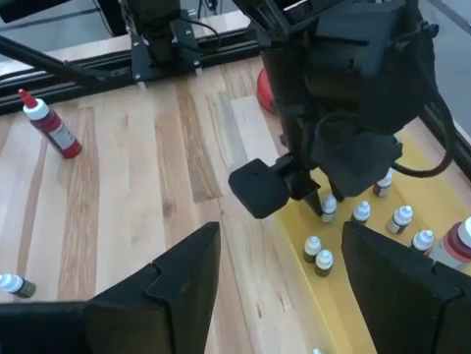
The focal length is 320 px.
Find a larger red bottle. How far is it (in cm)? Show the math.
Pixel: (52, 125)
Edges: (18, 91), (78, 154)
Span in the image = √((78 - 18)² + (154 - 91)²) = 87 px
True span ≈ 11.7 cm
Distance from the camera = focal length × true span / span in the image = 320 × 11.7 / 87 = 43.0 cm
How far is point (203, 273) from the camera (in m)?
0.083
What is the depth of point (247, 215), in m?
0.412
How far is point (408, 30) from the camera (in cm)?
18.4
